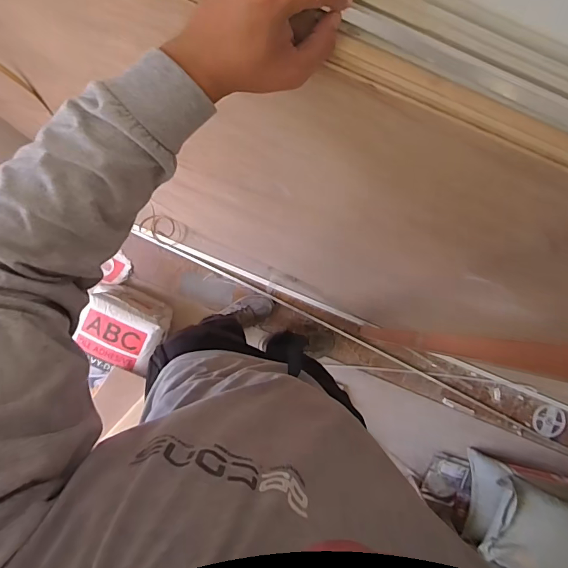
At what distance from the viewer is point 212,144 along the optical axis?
0.601 meters

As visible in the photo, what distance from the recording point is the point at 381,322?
144.8 centimetres

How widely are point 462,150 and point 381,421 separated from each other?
4.535ft

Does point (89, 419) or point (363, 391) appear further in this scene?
point (363, 391)

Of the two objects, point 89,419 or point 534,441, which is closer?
point 89,419

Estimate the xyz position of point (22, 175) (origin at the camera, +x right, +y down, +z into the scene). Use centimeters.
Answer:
(-18.1, -7.6, 29.0)

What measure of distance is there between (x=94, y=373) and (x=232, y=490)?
1.181 m

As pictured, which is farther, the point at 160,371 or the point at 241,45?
the point at 160,371

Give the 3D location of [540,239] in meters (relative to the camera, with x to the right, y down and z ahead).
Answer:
(0.316, -0.054, 0.477)

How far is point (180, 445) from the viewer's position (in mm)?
321

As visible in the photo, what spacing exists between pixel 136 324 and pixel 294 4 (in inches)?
47.34

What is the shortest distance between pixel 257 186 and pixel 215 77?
15.81 inches

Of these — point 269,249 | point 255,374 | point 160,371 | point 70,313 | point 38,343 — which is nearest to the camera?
point 38,343

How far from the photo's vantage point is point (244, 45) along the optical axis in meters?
0.284

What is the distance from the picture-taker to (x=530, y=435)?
5.002 feet

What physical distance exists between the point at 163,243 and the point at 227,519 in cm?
133.3

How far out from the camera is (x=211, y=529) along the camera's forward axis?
25.0 cm

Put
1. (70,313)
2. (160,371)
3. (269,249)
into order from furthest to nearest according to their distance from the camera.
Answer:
(269,249), (160,371), (70,313)

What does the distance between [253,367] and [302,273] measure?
86.7 cm

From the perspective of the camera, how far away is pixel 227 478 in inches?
11.79

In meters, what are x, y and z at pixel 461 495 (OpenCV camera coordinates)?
(0.652, 0.773, 1.505)

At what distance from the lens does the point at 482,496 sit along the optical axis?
1.445 metres

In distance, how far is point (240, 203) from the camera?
2.825 ft
